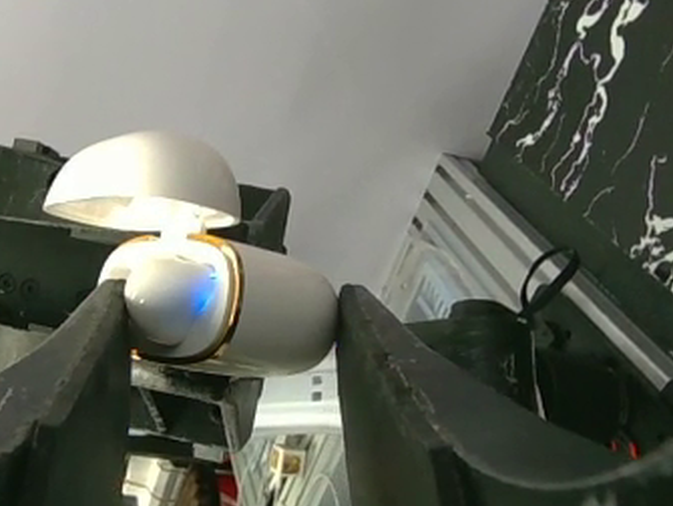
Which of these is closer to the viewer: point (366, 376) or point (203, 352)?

Point (366, 376)

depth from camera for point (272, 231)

18.7 centimetres

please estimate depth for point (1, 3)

59.3 centimetres

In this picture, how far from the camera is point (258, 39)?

66.3 centimetres

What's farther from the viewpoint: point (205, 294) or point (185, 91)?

Point (185, 91)

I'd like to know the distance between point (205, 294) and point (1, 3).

56.7 centimetres

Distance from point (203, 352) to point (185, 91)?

58.0 centimetres

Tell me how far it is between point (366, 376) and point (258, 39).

60.4 centimetres

